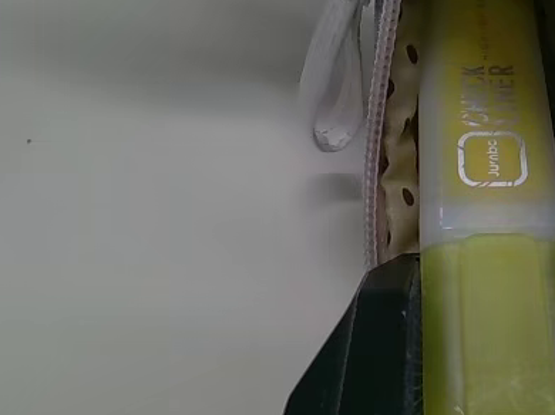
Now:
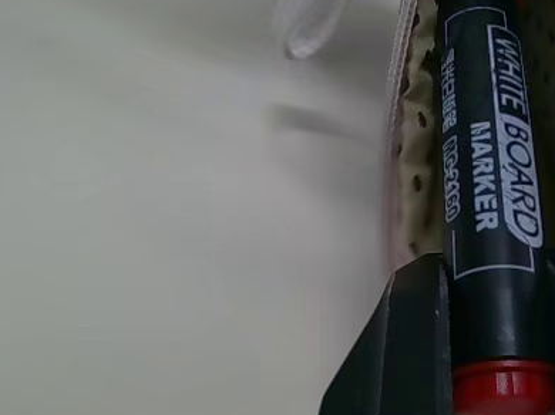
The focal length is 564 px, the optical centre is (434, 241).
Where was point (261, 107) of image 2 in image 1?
[260, 160]
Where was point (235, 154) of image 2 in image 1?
[239, 217]
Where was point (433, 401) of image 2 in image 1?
on the gripper
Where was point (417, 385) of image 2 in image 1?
on the gripper
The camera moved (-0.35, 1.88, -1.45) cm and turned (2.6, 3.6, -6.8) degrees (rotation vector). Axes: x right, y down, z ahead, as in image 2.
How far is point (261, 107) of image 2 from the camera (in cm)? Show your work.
Match in image 1: (260, 160)
Lens distortion: small
Without the rotation = (260, 160) rotated by (-2.6, -3.6, 6.8) degrees = (231, 162)
Shift in y = 162 - 107 = 55 px
Pixels from centre = 162 - 241 = -79 px
Depth = (focal length × move down - pixels from centre × move ahead) / shift = (564 × 1.88 - (-79) × (-1.45)) / 55 = (1060.32 - 114.55) / 55 = 945.77 / 55 = 17.2 cm
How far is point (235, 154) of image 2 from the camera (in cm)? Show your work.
Match in image 1: (239, 217)
Lens distortion: small
Without the rotation = (239, 217) rotated by (-2.6, -3.6, 6.8) degrees = (202, 217)
Shift in y = 217 - 154 = 63 px
Pixels from centre = 217 - 241 = -24 px
Depth = (focal length × move down - pixels from centre × move ahead) / shift = (564 × 1.88 - (-24) × (-1.45)) / 63 = (1060.32 - 34.8) / 63 = 1025.52 / 63 = 16.3 cm
